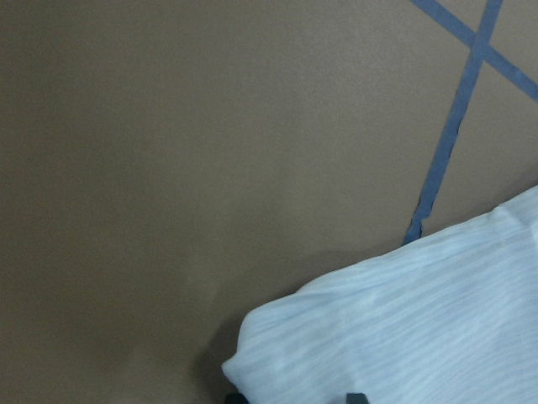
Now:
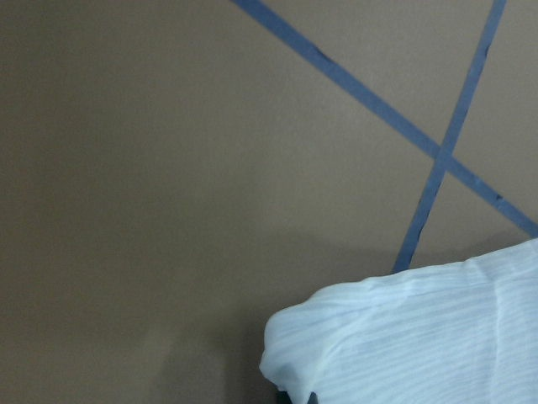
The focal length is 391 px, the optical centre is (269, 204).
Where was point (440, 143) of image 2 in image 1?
[475, 30]
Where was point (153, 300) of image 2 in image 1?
[173, 198]
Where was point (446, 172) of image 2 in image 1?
[484, 62]
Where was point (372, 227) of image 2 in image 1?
[407, 122]
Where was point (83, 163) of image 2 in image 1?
[83, 45]
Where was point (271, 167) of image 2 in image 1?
[292, 52]
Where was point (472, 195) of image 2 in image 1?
[512, 89]
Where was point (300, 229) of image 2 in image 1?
[328, 123]
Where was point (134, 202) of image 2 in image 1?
[143, 89]
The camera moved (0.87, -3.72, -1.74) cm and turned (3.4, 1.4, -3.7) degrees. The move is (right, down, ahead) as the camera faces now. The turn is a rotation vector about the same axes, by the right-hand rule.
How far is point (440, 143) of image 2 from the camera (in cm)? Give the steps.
In image 1: (475, 30)
Lens distortion: small
Without the rotation = (475, 30) rotated by (-3.4, -1.4, 3.7) degrees = (468, 72)
Parallax in y = 72 - 143 = -71 px
Pixels from centre = 72 - 204 = -132 px
Depth = (focal length * move down - pixels from centre * move ahead) / parallax = (391 * (-3.72) - (-132) * (-1.74)) / (-71) = (-1454.52 - 229.68) / (-71) = -1684.2 / (-71) = 23.7 cm
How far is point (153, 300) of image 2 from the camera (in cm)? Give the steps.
In image 1: (173, 198)
Lens distortion: small
Without the rotation = (173, 198) rotated by (-3.4, -1.4, 3.7) degrees = (163, 215)
Parallax in y = 215 - 300 = -85 px
Pixels from centre = 215 - 204 = 11 px
Depth = (focal length * move down - pixels from centre * move ahead) / parallax = (391 * (-3.72) - 11 * (-1.74)) / (-85) = (-1454.52 - (-19.14)) / (-85) = -1435.38 / (-85) = 16.9 cm
